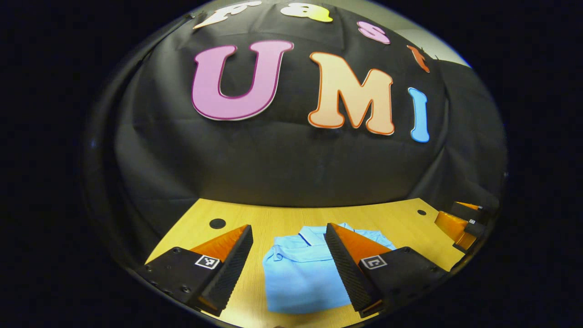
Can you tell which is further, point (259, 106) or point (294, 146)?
point (294, 146)

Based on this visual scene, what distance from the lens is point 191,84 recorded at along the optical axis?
29.5 centimetres

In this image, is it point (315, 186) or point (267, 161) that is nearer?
point (267, 161)

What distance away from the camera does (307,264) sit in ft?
0.801

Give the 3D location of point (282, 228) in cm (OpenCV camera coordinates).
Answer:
(-2.6, 19.8, 37.6)

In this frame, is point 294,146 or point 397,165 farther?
point 397,165

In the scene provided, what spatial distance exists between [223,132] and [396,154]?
1.918ft

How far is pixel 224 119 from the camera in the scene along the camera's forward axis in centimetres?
34.8

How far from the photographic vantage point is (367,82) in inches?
14.03

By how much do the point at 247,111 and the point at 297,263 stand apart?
43.4cm

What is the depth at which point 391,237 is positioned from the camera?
0.312 metres

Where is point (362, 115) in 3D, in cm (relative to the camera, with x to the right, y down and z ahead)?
(21.6, -17.7, 38.2)

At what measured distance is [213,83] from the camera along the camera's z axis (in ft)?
1.012

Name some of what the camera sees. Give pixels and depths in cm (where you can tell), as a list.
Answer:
- wooden table (269, 218): 41.2 cm
- light blue polo shirt (298, 278)

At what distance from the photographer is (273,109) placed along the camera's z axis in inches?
14.08

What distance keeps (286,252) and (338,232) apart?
222mm

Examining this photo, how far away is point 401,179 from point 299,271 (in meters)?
0.551

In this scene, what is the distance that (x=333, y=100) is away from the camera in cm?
36.3
